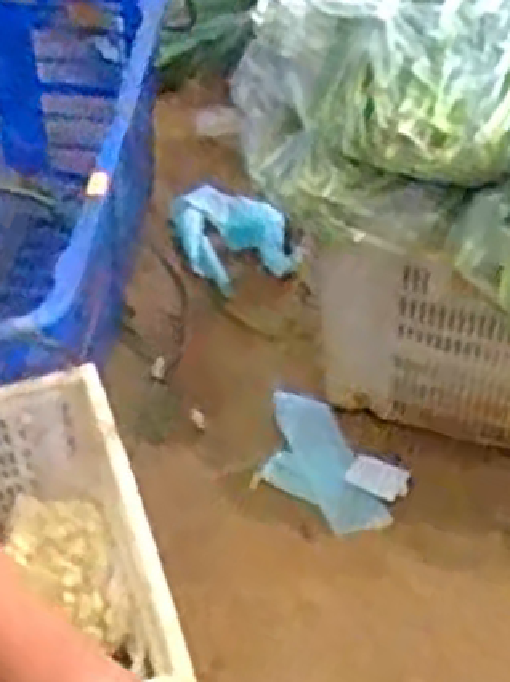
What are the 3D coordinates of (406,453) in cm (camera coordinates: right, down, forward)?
(18.8, 13.9, 151.8)

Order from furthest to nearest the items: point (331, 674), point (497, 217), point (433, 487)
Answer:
point (433, 487) > point (331, 674) > point (497, 217)

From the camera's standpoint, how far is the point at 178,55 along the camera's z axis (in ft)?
6.540

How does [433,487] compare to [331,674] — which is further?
[433,487]

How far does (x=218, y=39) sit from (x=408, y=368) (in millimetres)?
693

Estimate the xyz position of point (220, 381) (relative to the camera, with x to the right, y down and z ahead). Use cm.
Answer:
(-4.5, 5.3, 161.9)

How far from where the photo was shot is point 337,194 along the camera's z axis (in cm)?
120.6

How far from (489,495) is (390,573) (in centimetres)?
16.7

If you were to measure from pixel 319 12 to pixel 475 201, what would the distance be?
0.793 feet

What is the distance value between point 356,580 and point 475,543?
164mm

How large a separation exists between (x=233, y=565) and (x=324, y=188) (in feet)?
1.568

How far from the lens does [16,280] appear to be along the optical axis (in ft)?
5.763

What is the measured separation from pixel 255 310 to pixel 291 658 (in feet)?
1.632

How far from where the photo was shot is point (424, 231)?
3.919 feet

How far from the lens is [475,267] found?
1.188 meters

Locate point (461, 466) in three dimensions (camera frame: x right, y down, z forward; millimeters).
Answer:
(253, 154, 1504)

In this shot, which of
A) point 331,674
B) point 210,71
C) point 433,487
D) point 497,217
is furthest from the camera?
point 210,71

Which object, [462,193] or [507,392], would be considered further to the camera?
[507,392]

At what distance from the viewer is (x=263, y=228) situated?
1727 millimetres

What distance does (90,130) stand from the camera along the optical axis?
1.722 meters

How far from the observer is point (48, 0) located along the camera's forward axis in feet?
5.444

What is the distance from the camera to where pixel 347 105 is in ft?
3.761

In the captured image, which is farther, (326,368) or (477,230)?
(326,368)
